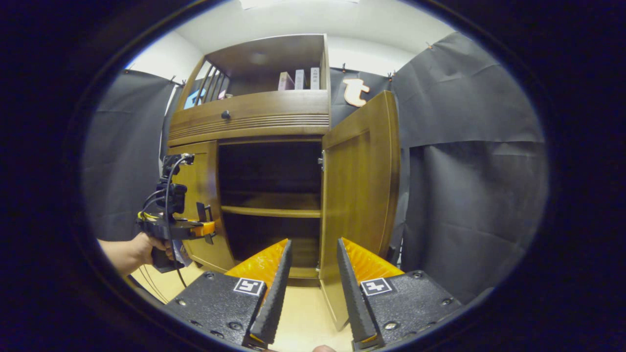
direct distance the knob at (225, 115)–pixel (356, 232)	44.8 centimetres
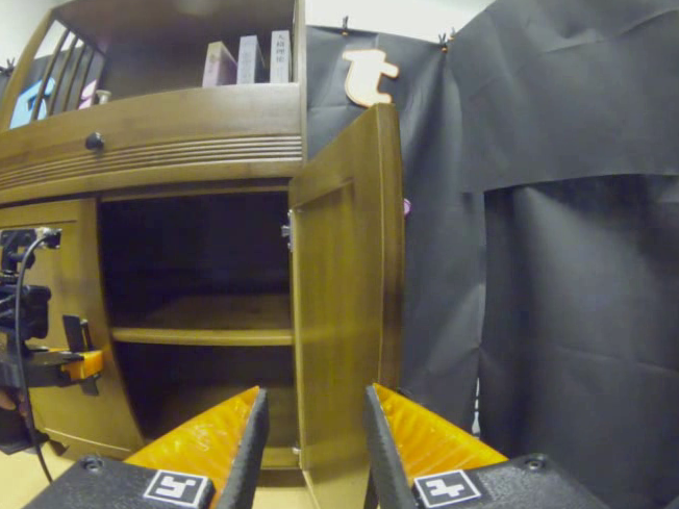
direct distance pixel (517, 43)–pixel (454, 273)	91.9 centimetres
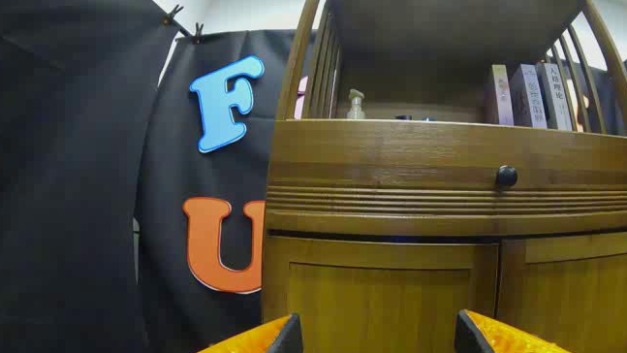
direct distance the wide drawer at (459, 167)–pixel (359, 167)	11.5 centimetres
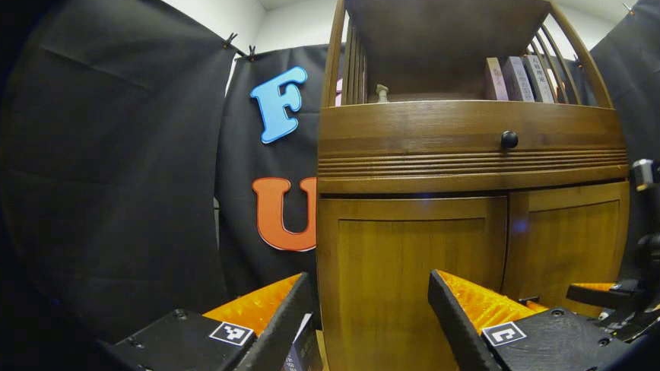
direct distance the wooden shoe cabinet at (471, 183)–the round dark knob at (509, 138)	9.2 centimetres
